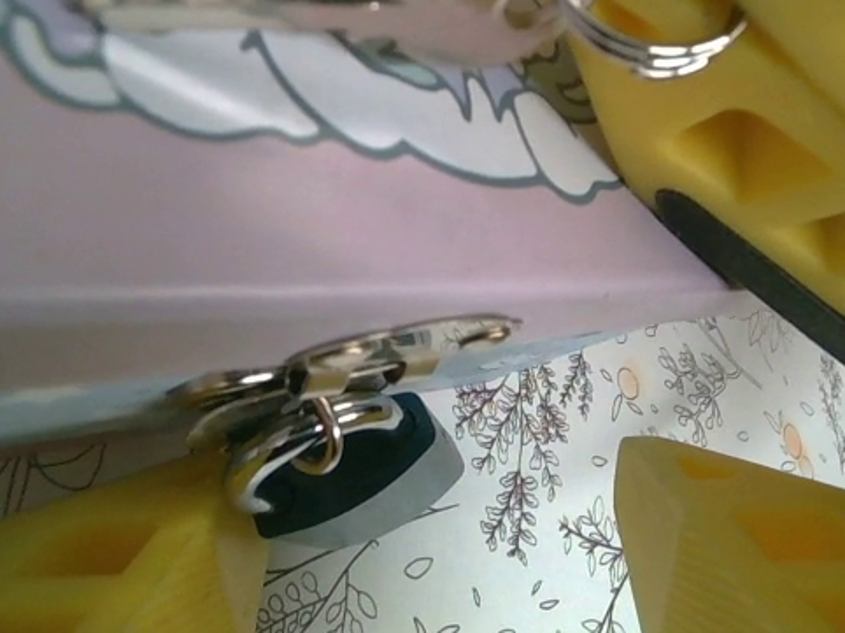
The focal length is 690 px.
Which way and how far, horizontally and vertically, to line the fingers up with the padlock at 374,455 (cm)? Leave out the unit. Positive means left and down.
0.9, -0.9
